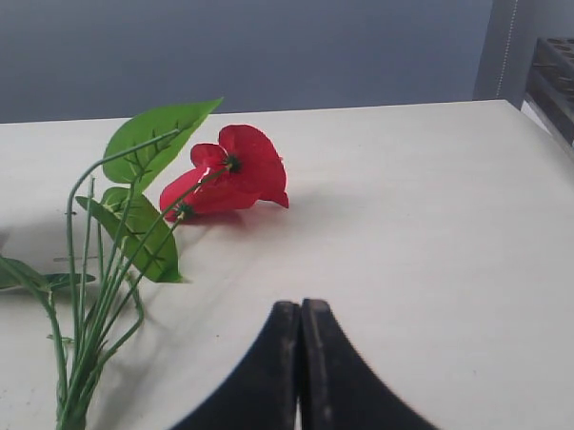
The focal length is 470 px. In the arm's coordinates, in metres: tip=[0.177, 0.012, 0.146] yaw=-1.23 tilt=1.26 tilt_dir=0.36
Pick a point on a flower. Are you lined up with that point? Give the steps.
Flower: at (229, 175)
Going straight down, the gripper lands: below the picture
Error right in the picture ≈ -0.069 m
Error up in the picture ≈ 0.270 m
Picture right, in the arm's axes = (cos(yaw), sin(yaw)) = (cos(-1.23), sin(-1.23)) = (0.334, -0.942)
Picture up, in the arm's axes = (-sin(yaw), cos(yaw)) = (0.942, 0.334)
Move = error right × picture right + error up × picture up = -0.069 × (0.334, -0.942) + 0.270 × (0.942, 0.334) = (0.231, 0.155) m
Target = tip + move = (0.177, 0.012) + (0.231, 0.155) = (0.408, 0.167) m
Distance to move = √(0.231² + 0.155²) = 0.278 m
Lined up (within 0.02 m)? 0.278 ≥ 0.02, so no
